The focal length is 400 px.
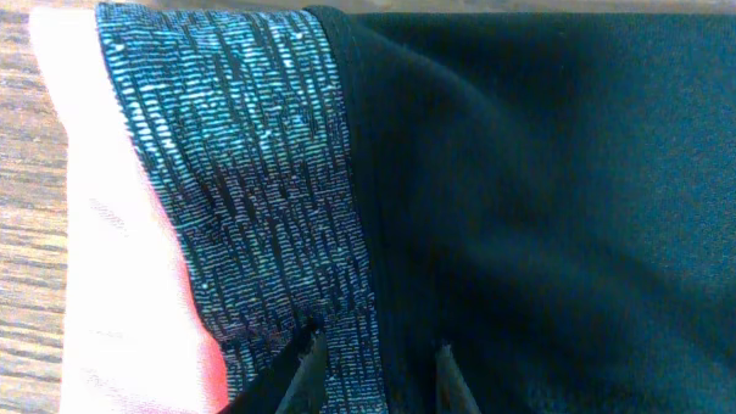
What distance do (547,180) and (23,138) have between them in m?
0.132

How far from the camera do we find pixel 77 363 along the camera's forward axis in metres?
0.102

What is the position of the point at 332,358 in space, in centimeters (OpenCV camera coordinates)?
(-0.9, 3.7, 9.6)

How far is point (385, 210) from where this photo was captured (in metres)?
0.094

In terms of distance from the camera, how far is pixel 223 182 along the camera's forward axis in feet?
0.286

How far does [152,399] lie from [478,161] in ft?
0.331

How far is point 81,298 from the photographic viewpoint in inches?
3.96

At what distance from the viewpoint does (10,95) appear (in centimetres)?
10.2

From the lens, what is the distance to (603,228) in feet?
0.303

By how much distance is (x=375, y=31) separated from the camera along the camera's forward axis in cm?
9.2

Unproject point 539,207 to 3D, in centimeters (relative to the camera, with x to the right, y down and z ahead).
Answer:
(4.0, 0.0, 9.3)

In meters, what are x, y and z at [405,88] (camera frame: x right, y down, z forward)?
(0.009, -0.027, 0.091)

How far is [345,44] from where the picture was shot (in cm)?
8.7

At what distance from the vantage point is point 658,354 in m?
0.092

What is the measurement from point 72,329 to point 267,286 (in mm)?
55

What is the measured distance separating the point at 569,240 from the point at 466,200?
0.027 m

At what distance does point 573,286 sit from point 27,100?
5.65 inches

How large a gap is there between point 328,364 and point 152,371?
0.148 feet
